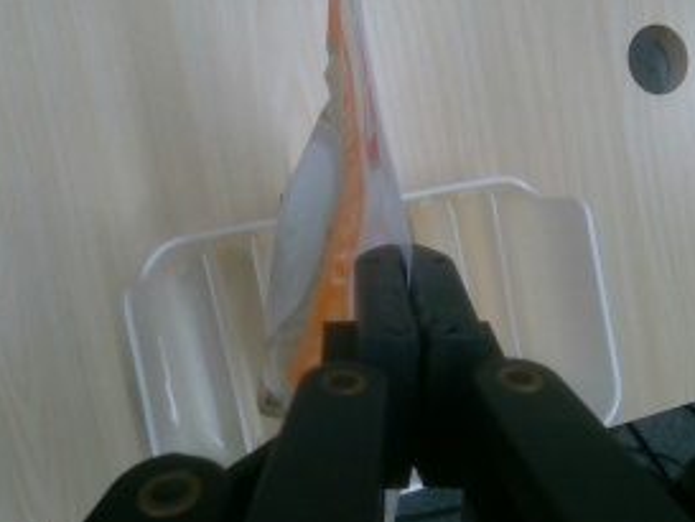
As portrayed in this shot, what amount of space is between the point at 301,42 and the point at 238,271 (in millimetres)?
146

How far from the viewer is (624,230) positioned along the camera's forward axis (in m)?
0.39

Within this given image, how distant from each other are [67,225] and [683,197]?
1.347ft

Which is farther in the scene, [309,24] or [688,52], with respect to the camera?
[688,52]

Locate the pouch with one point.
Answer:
(339, 189)

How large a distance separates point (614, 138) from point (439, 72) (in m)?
0.13

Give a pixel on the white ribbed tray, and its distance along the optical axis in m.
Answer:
[540, 266], 0.345 m

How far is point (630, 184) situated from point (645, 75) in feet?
0.26

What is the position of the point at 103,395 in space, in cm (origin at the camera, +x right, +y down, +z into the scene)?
(-14.4, 8.0, 32.6)

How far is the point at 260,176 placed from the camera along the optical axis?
13.30 inches

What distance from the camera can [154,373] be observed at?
1.038ft

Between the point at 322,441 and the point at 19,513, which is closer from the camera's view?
the point at 322,441

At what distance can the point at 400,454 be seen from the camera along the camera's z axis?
81 millimetres

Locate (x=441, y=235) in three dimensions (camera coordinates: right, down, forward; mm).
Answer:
(61, -17, 358)

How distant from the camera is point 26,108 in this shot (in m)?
0.31

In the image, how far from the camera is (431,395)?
8.2cm

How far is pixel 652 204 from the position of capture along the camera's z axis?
390mm

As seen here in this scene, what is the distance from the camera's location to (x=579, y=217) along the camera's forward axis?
28.7 centimetres

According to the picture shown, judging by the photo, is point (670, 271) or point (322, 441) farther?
point (670, 271)
